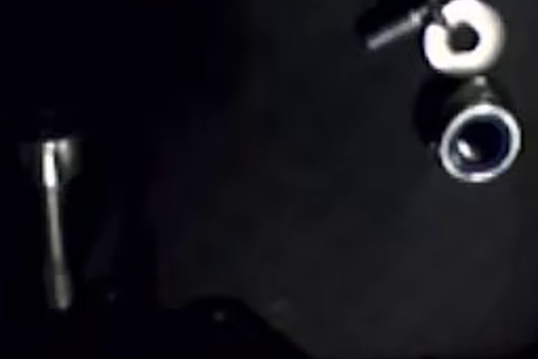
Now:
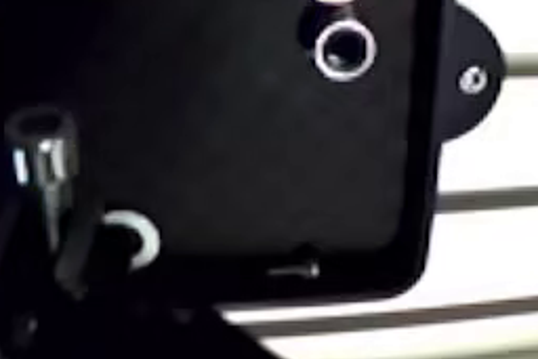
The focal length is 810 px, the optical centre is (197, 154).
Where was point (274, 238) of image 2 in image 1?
[386, 358]
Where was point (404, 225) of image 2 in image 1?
out of view
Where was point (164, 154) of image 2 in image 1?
[244, 275]
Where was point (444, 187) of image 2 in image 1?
out of view
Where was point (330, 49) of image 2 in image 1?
[460, 140]
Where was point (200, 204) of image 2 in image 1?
[293, 329]
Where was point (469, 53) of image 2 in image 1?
out of view
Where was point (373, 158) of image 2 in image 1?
[510, 260]
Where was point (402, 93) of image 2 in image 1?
out of view
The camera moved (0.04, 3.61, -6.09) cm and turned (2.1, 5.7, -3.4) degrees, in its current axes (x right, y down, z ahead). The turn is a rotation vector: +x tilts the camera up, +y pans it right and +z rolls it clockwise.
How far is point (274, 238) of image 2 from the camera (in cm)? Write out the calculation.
Same point in image 1: (386, 358)
Lens distortion: too large to triangulate
Depth ≈ 26.7 cm
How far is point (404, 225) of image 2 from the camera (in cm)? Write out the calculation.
Same point in image 1: out of view, so can't triangulate
Depth ≈ 26.3 cm
